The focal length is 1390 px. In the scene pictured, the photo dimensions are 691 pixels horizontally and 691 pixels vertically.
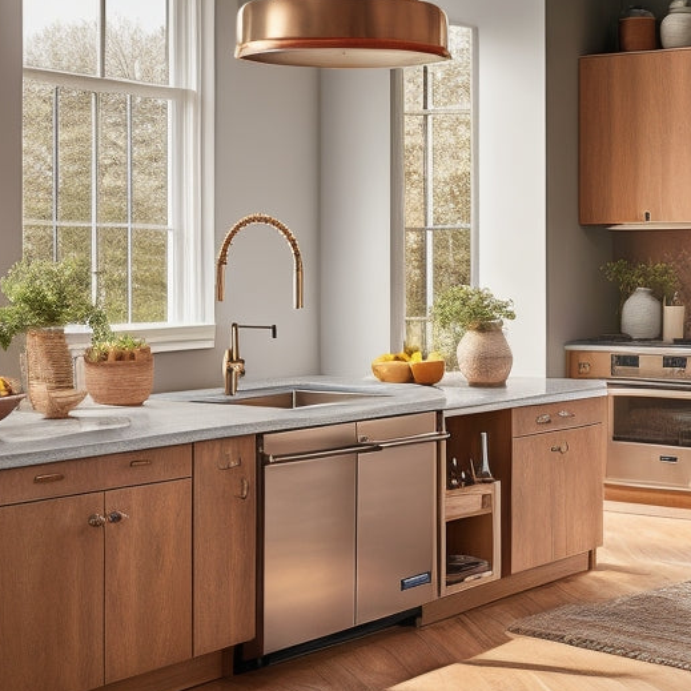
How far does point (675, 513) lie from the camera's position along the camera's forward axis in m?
6.94

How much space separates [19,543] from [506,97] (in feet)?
13.6

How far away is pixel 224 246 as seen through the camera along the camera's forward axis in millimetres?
4803

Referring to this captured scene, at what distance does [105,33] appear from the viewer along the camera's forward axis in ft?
20.7

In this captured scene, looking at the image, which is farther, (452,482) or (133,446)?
(452,482)

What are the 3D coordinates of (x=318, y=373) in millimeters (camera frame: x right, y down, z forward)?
(-142, 148, 7382)

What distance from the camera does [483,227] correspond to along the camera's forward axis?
6.93m

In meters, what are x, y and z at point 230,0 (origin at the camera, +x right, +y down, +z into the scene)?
(-0.57, -1.71, 6.87)

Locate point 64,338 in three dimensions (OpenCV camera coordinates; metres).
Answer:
(-0.82, -0.02, 4.06)

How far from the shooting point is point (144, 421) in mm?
4045

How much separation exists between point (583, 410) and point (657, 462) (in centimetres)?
157

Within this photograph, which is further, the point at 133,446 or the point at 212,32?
the point at 212,32

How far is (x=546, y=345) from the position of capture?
22.3 ft

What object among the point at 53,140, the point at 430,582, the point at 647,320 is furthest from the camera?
the point at 647,320

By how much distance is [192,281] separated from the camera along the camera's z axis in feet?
22.3

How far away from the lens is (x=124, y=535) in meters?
3.71

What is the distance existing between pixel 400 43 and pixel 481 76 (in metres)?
3.59

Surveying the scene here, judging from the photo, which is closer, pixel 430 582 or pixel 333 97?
pixel 430 582

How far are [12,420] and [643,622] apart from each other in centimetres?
226

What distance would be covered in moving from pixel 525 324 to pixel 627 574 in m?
1.61

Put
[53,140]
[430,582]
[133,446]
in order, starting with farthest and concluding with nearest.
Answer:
1. [53,140]
2. [430,582]
3. [133,446]

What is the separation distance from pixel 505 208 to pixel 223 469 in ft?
10.7

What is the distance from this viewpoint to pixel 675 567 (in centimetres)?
578
